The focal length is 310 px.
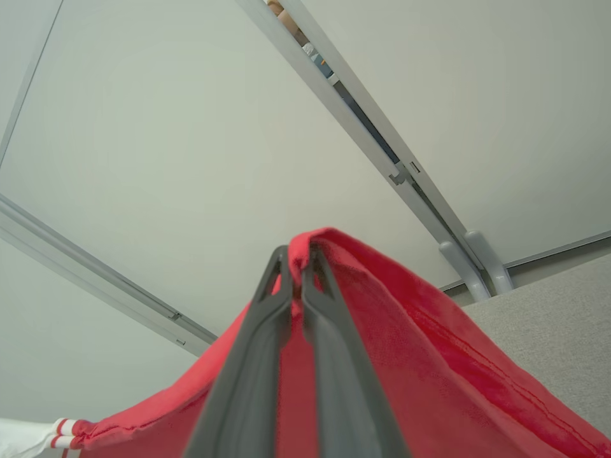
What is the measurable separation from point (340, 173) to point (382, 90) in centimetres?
18.4

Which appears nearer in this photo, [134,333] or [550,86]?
[550,86]

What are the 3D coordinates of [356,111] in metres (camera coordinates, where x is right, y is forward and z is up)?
(0.096, 0.597, 0.222)

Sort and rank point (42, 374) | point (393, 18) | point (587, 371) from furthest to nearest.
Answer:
1. point (42, 374)
2. point (393, 18)
3. point (587, 371)

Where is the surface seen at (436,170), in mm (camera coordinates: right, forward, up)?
(299, 737, 134)

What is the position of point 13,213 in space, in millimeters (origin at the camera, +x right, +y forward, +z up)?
(-847, 840, 45)

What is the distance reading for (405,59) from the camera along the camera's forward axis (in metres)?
0.604

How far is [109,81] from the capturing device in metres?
0.620

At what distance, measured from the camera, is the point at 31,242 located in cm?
87.8

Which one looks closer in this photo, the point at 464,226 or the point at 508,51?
the point at 508,51

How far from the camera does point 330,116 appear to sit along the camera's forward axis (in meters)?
0.599

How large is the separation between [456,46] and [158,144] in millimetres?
634

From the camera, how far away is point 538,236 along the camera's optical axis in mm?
812

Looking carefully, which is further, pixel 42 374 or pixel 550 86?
pixel 42 374

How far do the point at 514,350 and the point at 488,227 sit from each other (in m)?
0.422

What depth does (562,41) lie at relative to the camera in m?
0.558

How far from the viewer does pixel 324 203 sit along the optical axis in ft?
2.535

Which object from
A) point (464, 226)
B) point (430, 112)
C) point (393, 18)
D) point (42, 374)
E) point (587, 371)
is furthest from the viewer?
point (42, 374)

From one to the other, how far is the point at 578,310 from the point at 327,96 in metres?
0.508

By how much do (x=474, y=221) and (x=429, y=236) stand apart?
129 millimetres

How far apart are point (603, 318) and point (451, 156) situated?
0.412m

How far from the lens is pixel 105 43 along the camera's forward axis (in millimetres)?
579

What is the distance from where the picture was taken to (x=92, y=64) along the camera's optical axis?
606 mm
